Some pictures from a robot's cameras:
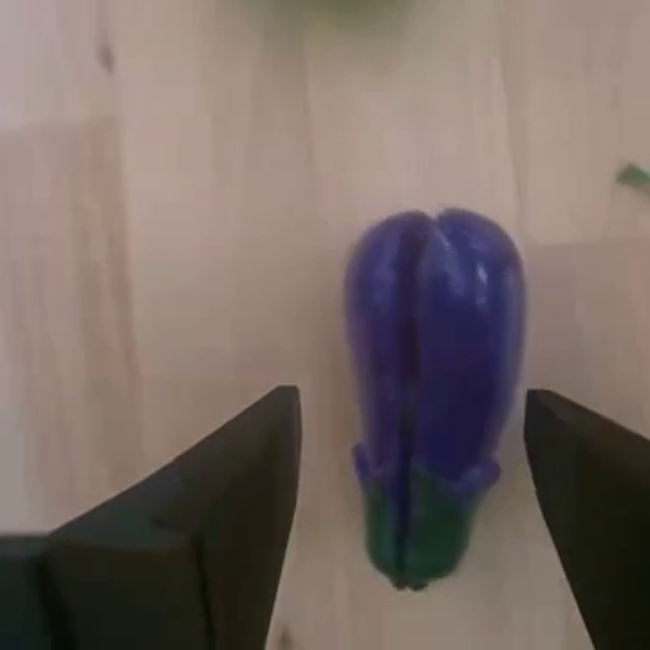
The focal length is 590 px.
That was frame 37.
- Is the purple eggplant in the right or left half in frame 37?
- right
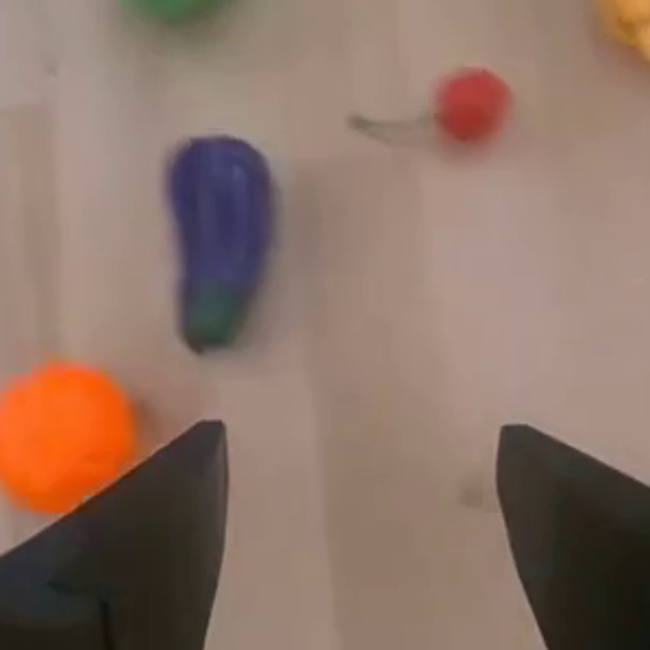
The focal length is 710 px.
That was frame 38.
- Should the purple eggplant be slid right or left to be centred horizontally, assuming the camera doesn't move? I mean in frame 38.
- right
